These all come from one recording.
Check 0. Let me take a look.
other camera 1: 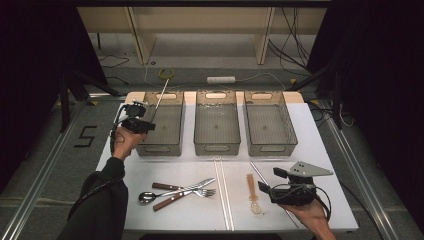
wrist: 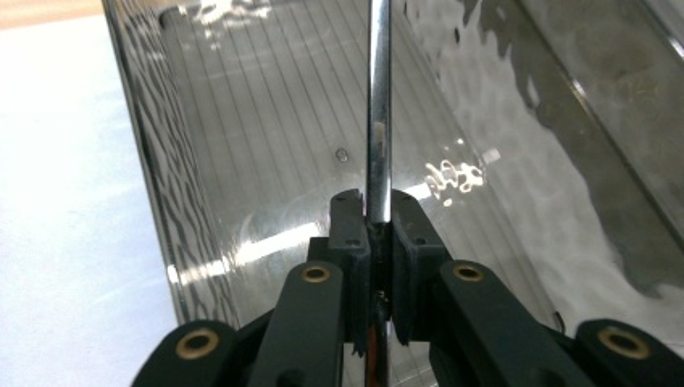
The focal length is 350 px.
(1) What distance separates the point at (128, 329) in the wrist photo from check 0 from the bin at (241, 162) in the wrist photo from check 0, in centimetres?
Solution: 9.4 centimetres
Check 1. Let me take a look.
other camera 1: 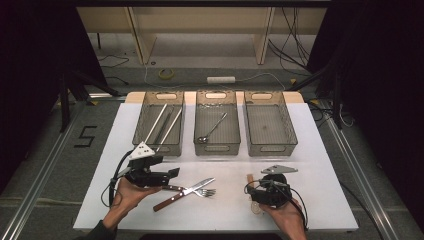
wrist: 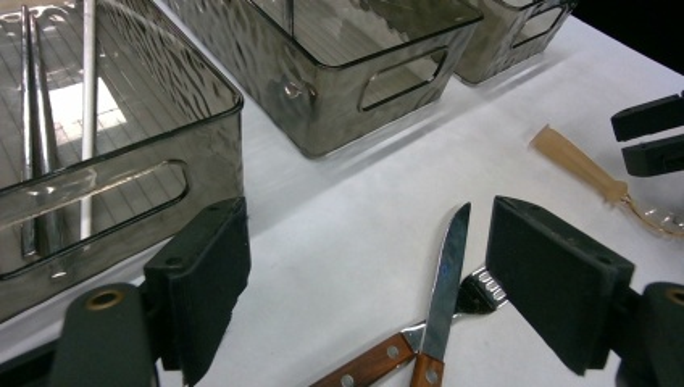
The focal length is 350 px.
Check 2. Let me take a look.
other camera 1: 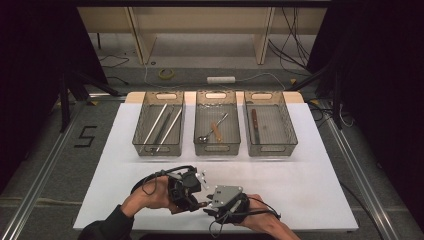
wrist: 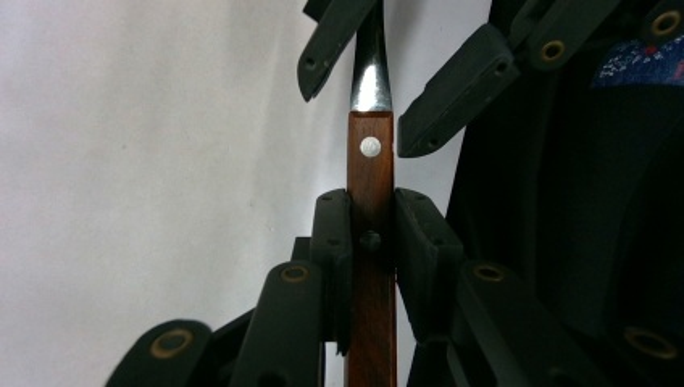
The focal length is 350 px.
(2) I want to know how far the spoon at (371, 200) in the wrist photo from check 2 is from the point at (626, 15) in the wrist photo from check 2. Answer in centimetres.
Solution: 7.2 centimetres
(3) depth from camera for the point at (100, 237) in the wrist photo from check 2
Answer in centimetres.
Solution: 14.4 centimetres
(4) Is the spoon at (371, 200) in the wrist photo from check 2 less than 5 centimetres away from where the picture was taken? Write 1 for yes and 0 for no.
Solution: 0
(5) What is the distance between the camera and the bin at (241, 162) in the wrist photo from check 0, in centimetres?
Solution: 18.7 centimetres
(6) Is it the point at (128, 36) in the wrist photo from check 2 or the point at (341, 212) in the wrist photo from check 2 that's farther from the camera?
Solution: the point at (128, 36) in the wrist photo from check 2
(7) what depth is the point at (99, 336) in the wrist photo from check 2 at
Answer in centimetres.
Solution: 14.5 centimetres
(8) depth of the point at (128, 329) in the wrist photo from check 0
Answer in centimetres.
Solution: 15.7 centimetres
